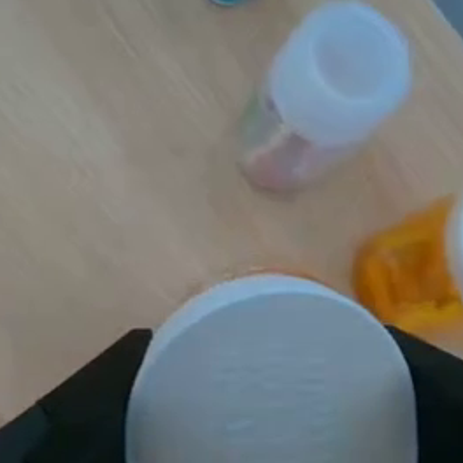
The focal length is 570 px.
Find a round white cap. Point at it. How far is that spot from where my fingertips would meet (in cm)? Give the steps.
Where the fingertips would meet: pixel (267, 352), depth ≈ 10.9 cm
Round white cap: pixel (339, 85), depth ≈ 13.9 cm
Forward = object depth − fingertip depth = 13.9 − 10.9 = 3.0 cm
Right of the fingertips ≈ 2.1 cm
Down from the fingertips ≈ -6.0 cm
Total distance = √(forward² + right² + down²) = √(3.0² + 2.1² + (-6.0)²) = 7.0 cm
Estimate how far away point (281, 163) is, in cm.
17.4
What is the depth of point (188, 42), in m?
0.197
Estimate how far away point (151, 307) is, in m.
0.180
